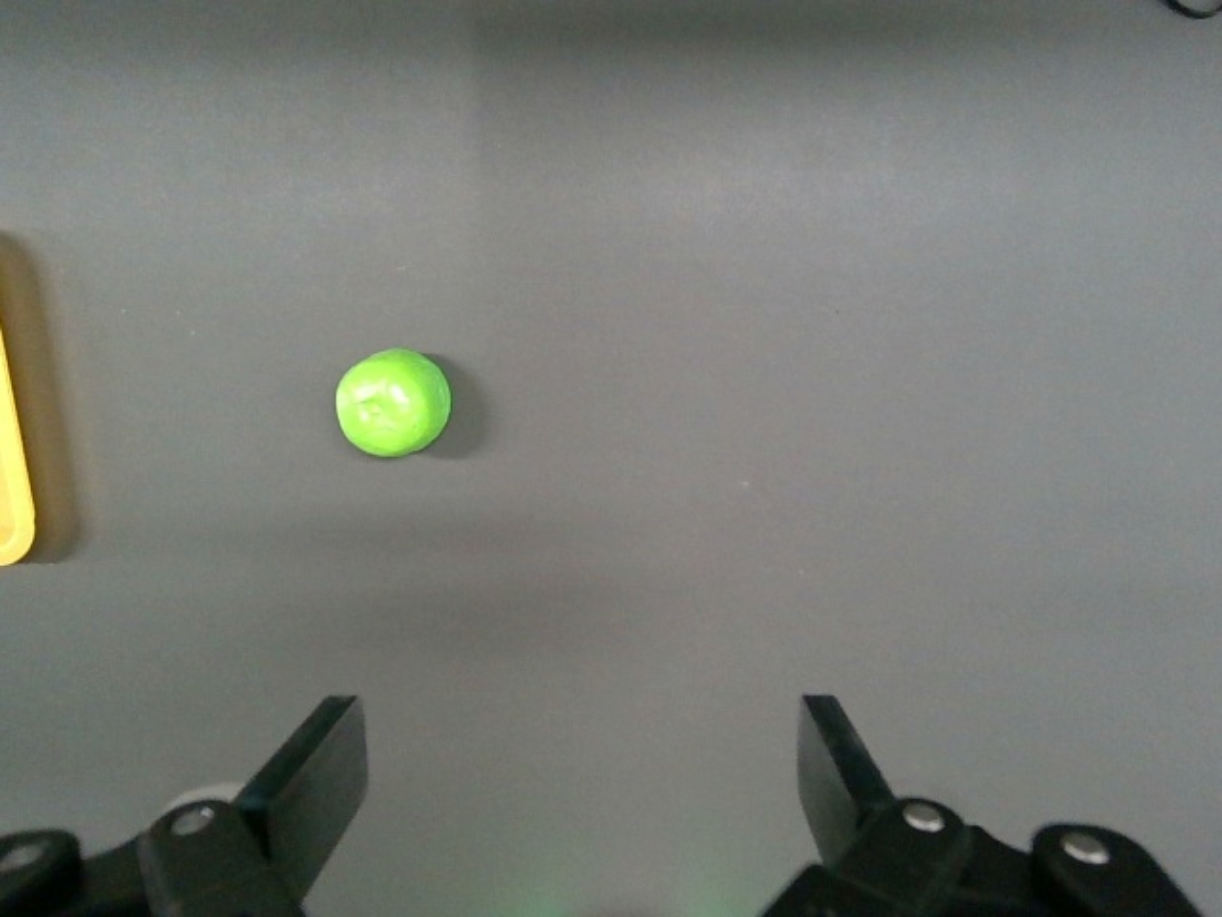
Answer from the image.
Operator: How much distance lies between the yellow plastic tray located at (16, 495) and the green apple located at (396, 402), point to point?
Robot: 13.2 inches
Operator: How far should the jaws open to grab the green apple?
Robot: 3.0 inches
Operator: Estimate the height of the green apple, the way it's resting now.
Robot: 2.7 inches
